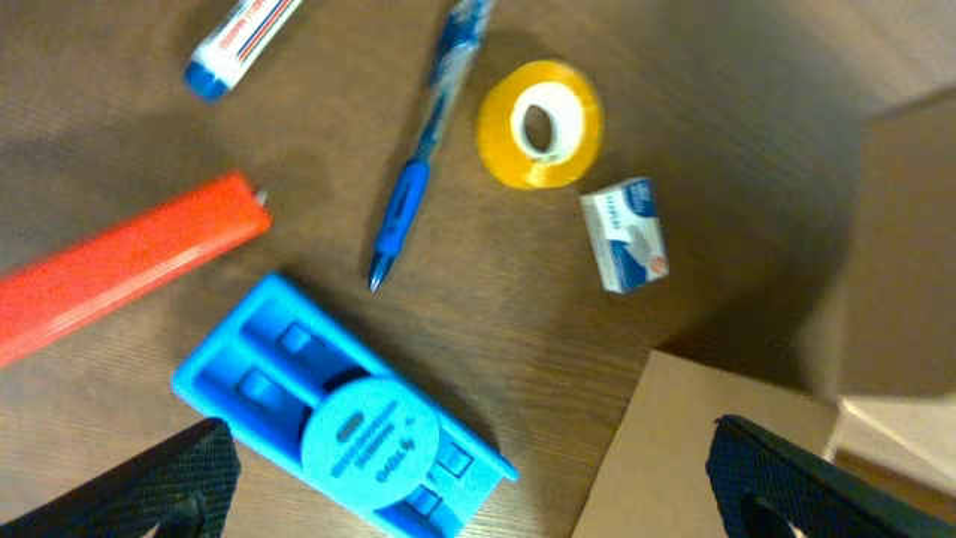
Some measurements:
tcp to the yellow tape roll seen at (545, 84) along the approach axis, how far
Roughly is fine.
Roughly 16 cm.
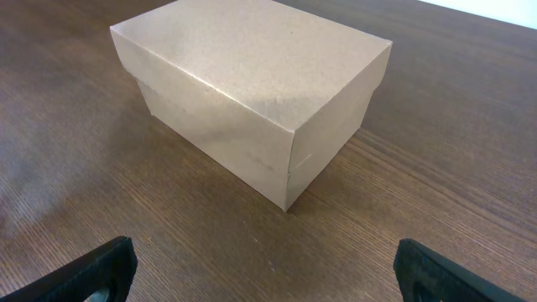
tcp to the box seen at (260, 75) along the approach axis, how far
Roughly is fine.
Roughly 12 cm.
